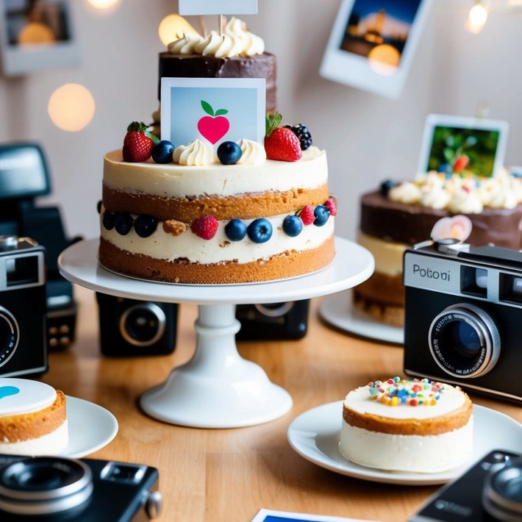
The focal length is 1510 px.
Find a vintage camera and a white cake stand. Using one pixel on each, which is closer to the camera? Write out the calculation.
Vintage camera: at (12, 212), depth ≈ 140.5 cm
White cake stand: at (216, 331), depth ≈ 117.5 cm
Compare the depths: 117.5 < 140.5
Closer to the camera: white cake stand
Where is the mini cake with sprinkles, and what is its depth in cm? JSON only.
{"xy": [406, 426], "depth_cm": 101.2}
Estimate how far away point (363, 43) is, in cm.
158.0
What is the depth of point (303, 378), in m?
1.242
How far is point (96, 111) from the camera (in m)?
1.636
